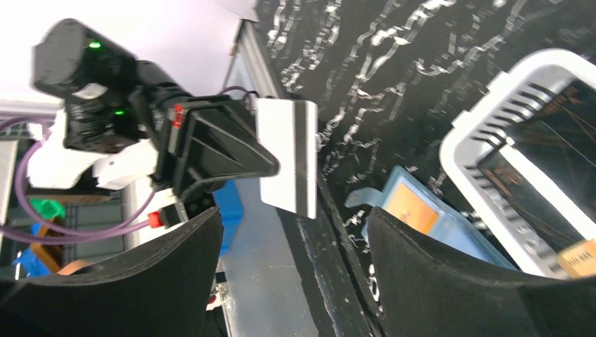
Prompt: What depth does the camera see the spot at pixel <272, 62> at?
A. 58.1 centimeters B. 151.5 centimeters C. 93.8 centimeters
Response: A

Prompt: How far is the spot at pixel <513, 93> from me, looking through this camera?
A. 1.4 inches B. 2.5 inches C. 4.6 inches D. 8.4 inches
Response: D

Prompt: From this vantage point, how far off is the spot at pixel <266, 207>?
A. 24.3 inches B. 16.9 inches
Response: A

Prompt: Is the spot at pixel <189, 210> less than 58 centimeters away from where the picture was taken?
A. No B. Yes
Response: B

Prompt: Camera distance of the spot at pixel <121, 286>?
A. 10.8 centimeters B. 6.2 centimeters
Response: B

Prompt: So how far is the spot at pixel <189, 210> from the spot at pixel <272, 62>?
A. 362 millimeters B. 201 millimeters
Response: A

